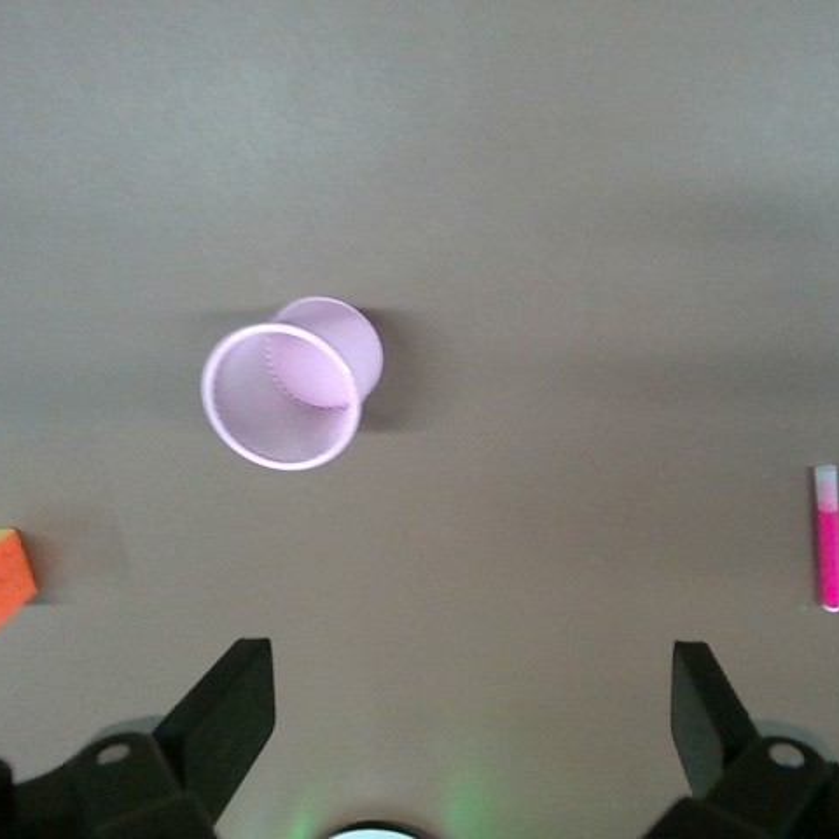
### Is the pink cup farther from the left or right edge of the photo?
Right.

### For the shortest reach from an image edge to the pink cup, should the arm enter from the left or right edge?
Left.

